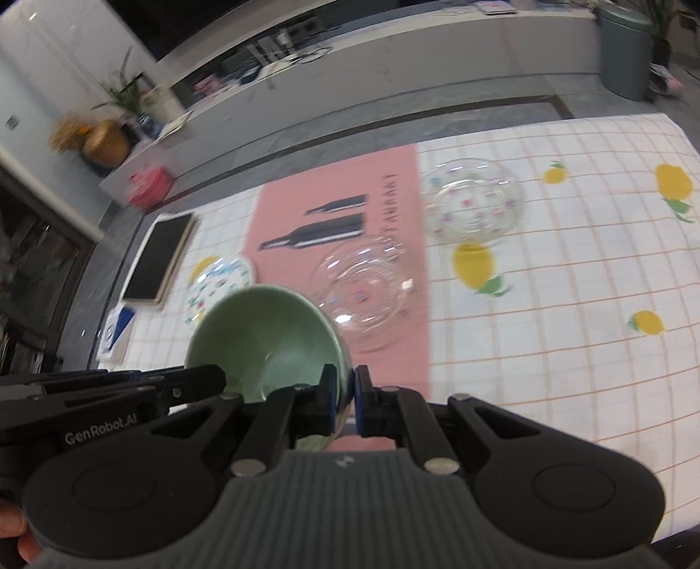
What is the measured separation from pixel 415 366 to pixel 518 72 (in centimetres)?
146.2

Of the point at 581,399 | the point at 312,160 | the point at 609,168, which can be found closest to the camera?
the point at 581,399

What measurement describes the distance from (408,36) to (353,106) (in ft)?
1.466

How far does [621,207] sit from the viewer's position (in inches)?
12.27

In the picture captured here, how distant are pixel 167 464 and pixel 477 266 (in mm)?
364

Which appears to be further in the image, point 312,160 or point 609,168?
point 312,160

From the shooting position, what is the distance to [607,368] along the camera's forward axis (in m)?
0.247

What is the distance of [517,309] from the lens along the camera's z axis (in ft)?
1.045

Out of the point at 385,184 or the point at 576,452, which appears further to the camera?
the point at 385,184

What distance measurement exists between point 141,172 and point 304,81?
125.2 cm

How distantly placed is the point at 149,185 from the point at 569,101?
7.259 feet

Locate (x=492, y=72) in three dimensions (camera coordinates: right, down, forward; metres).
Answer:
(0.630, -0.939, 1.141)

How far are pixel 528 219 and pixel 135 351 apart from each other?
69.2 cm

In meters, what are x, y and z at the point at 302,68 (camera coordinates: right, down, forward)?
(-0.206, -0.965, 1.236)

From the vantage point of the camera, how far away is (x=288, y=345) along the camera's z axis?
0.181m

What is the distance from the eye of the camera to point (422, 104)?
48.46 inches

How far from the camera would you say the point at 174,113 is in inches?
62.54

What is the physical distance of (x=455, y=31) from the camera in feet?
3.304

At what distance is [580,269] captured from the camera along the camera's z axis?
306mm

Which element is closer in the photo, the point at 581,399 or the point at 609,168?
the point at 581,399

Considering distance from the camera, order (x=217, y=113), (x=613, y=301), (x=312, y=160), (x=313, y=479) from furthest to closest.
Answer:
(x=217, y=113), (x=312, y=160), (x=613, y=301), (x=313, y=479)

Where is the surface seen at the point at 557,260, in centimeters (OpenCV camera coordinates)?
(23.6, -2.9, 32.3)

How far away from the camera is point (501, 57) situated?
1.065m
